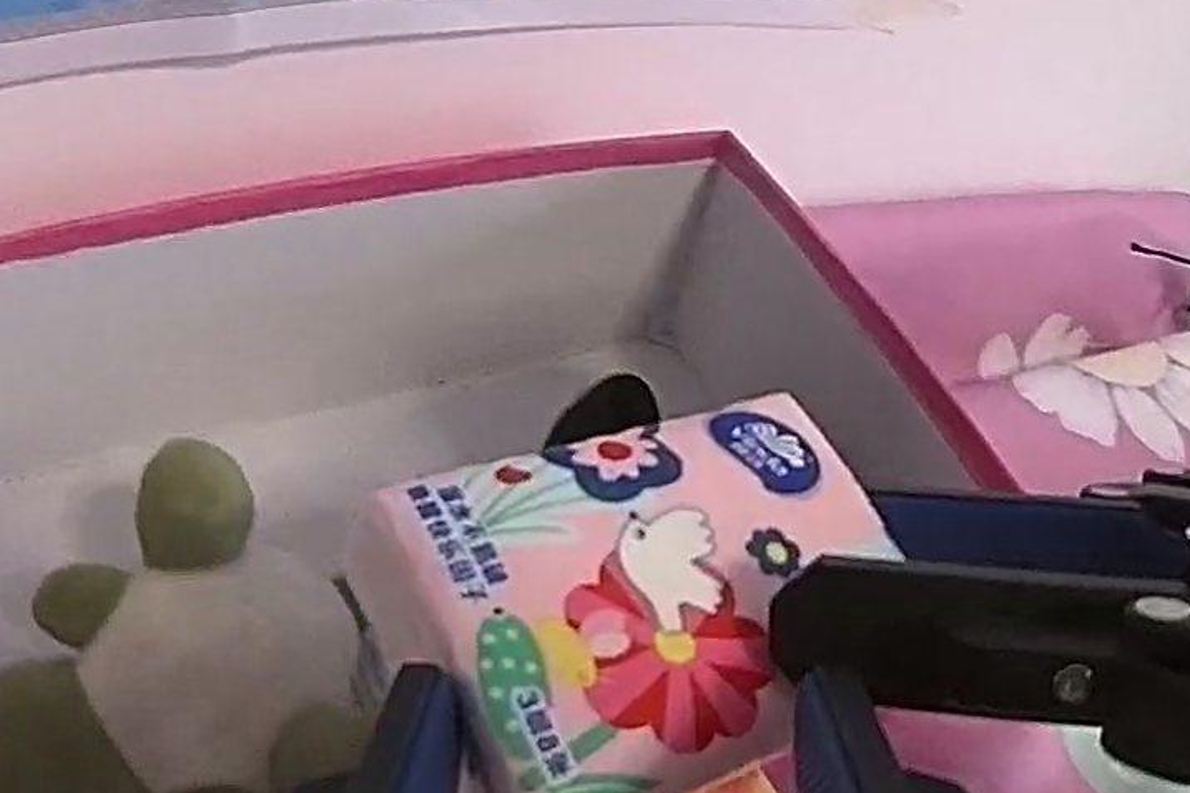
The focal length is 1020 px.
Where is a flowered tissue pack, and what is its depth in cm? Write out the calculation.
Pixel: (615, 624)
Opposite edges: (573, 445), (712, 778)
Size in the image = sqrt((712 - 573)**2 + (778 - 445)**2) = 361 px
Actual size ~ 4.5 cm
Distance = focal length * actual size / size in the image = 1020 * 4.5 / 361 = 12.7 cm
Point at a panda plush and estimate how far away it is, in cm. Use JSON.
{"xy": [133, 674], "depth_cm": 19.5}
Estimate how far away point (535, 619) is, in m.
0.117
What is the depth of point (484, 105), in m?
0.318
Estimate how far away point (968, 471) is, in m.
0.254
